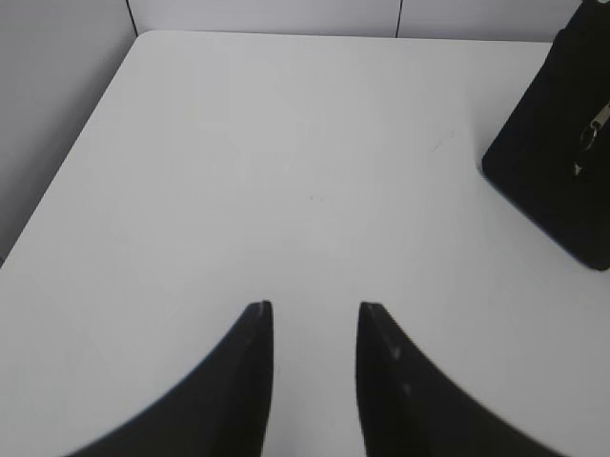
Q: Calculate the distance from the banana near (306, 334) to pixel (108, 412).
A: There isn't a banana in this view.
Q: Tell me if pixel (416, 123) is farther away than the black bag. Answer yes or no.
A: Yes
